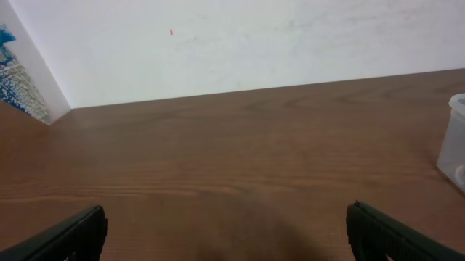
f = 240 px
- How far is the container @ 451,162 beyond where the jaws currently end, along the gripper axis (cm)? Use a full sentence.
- Projected onto the approach axis, the distance from the fingertips to the container @ 451,162 comes to 16.6 cm.
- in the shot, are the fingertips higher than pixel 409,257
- Yes.
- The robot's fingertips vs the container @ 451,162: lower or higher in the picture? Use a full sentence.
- The robot's fingertips are lower in the picture.
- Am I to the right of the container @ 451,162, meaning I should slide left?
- No
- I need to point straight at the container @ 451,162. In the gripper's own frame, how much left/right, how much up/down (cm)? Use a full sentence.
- In the end effector's frame, pointing the fingers straight at the container @ 451,162 calls for a shift of 26.3 cm right and 8.6 cm down.
